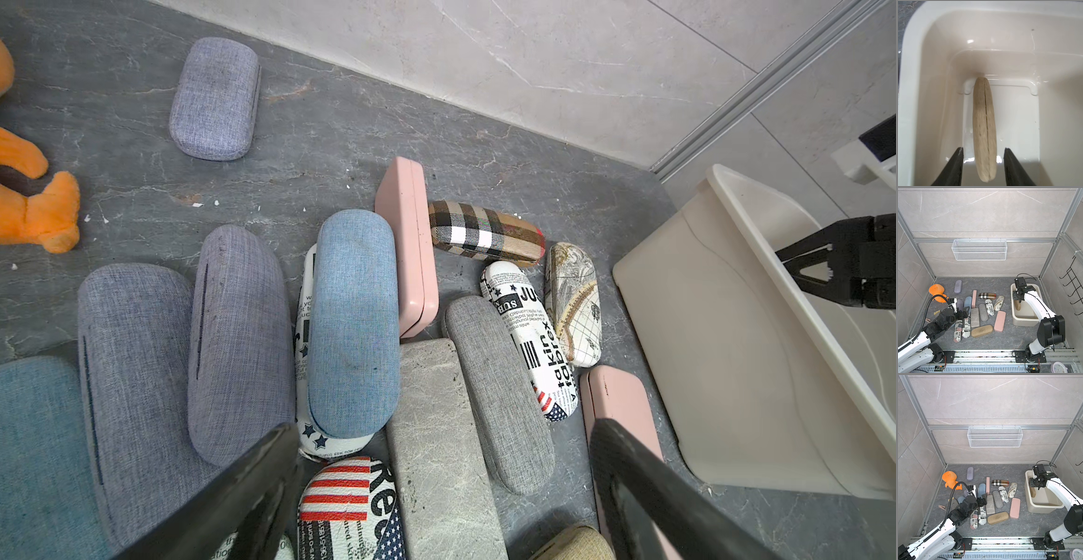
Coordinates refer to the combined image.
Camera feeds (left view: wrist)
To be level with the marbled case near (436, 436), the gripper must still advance 92 mm.
